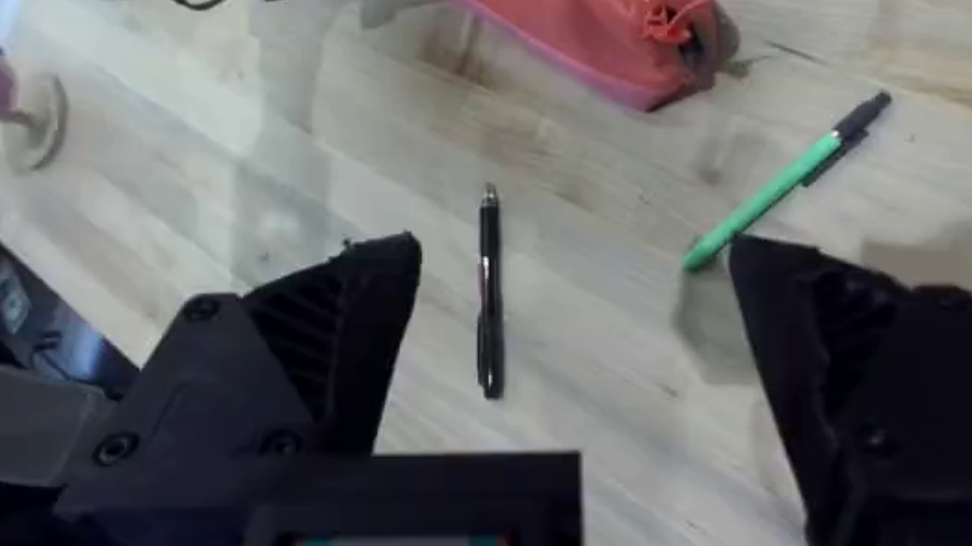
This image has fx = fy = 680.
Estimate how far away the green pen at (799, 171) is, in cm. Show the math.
True span ~ 14.6 cm
Endpoints: (682, 268), (891, 97)
Apparent span = sqrt((891 - 682)**2 + (268 - 97)**2) = 270 px
Depth = focal length * true span / apparent span = 680 * 14.6 / 270 = 36.8 cm
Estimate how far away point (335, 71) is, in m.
0.539
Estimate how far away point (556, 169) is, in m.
0.449
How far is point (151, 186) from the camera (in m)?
0.628
